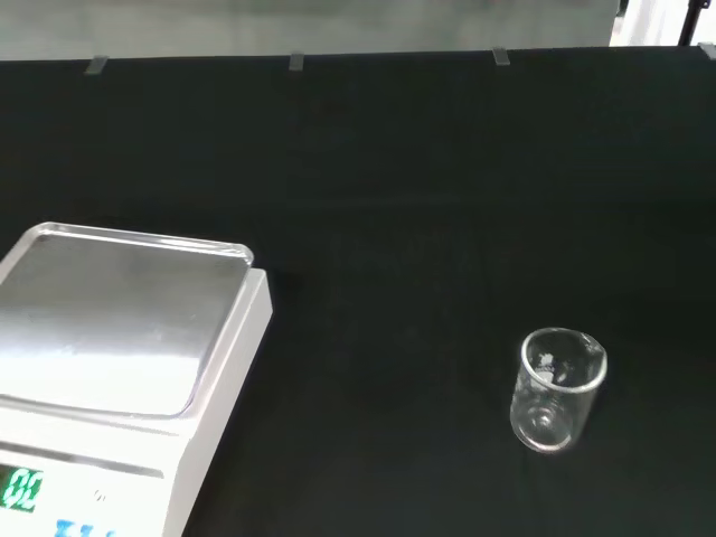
more distant of pixel 625,331 / pixel 479,149:
pixel 479,149
more distant of pixel 37,188 / pixel 326,389:
pixel 37,188
more distant of pixel 226,134 / pixel 167,225:
pixel 226,134
pixel 479,149–pixel 226,134 distance (meters):
0.284
pixel 167,225 ↔ pixel 326,389 distance (meters):
0.254
pixel 605,302 depth (meters):
0.585
